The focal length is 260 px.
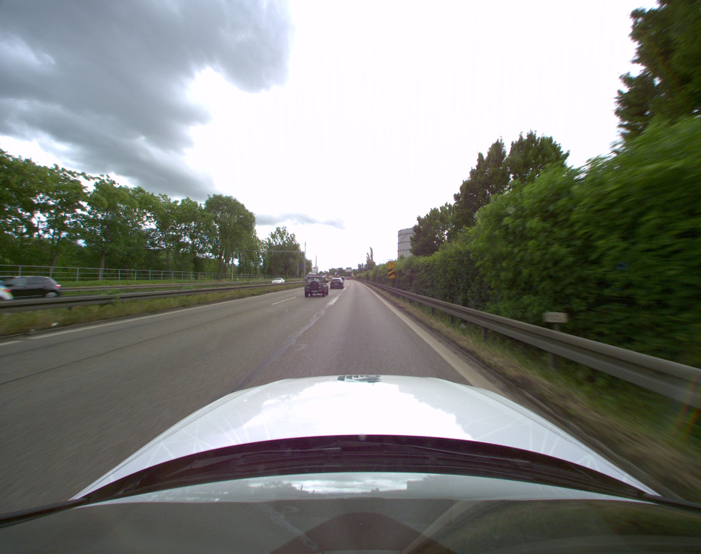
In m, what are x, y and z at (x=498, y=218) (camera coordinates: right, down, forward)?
(3.13, -1.23, 5.75)

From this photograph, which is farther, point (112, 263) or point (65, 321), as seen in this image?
point (112, 263)

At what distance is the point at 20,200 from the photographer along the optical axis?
24729 mm

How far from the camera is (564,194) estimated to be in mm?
4164

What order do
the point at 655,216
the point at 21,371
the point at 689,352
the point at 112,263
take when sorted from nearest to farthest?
the point at 689,352 → the point at 655,216 → the point at 21,371 → the point at 112,263

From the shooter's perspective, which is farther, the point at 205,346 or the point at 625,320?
the point at 205,346

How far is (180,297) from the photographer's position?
13579 mm

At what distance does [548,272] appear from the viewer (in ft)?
13.8

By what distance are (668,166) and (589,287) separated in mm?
1801

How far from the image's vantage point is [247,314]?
436 inches

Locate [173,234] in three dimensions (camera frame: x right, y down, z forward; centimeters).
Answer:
(-2940, -660, 4247)

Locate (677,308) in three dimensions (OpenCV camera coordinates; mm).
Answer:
(3647, 367, 2970)

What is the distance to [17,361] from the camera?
4.88 m

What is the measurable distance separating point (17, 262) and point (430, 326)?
131ft

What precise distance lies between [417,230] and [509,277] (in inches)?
1025

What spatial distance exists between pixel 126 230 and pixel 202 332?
108ft

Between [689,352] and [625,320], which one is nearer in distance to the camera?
[689,352]

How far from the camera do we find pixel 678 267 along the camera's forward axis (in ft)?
9.56

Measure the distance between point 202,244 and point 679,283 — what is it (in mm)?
69207

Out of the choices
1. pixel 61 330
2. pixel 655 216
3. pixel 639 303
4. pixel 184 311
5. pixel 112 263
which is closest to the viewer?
pixel 655 216

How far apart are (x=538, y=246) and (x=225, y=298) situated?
18.1 meters

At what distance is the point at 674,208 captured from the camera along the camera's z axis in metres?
2.83

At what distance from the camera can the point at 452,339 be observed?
5994mm
